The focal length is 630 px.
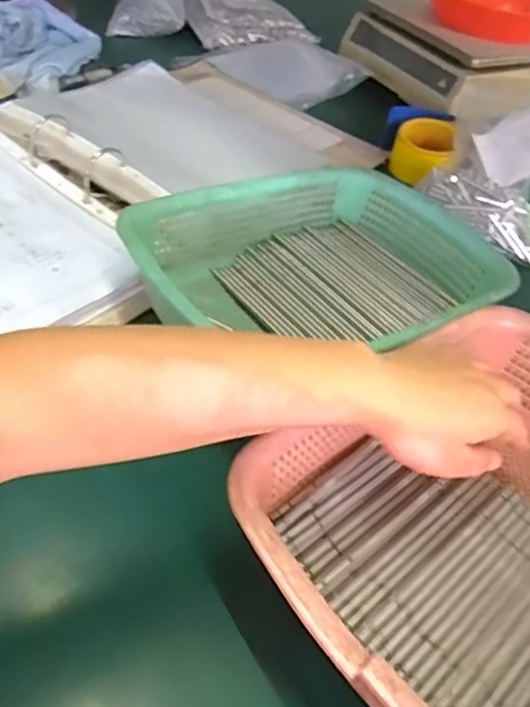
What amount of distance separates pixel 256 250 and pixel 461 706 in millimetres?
389

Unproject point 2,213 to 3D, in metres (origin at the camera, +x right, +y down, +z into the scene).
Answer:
(-0.240, -0.128, 0.558)

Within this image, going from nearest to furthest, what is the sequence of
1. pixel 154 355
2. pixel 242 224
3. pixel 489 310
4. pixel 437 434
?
pixel 154 355 < pixel 437 434 < pixel 489 310 < pixel 242 224

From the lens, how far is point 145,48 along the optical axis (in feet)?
3.14

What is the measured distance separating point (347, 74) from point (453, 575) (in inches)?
28.54

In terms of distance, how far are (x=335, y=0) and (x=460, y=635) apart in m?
1.60

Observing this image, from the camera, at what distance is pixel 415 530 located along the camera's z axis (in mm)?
392

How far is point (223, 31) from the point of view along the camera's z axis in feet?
3.11

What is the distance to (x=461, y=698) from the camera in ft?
1.04

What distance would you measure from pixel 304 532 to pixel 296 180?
1.111 feet

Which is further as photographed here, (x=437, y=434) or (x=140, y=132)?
(x=140, y=132)

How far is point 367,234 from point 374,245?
0.02 m

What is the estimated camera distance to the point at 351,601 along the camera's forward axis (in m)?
0.35

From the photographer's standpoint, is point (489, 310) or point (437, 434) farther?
point (489, 310)

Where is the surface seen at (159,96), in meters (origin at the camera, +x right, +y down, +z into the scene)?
(-0.138, -0.335, 0.786)

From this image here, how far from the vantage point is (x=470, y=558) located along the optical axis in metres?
0.38

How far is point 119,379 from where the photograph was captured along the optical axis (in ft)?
0.84

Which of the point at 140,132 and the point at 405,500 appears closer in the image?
the point at 405,500

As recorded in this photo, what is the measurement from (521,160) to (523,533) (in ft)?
1.55

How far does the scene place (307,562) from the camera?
369mm

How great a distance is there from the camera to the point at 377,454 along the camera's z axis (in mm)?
429

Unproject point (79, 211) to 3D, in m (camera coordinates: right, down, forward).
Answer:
(-0.176, -0.135, 0.582)

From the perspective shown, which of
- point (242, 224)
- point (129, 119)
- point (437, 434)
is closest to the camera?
point (437, 434)
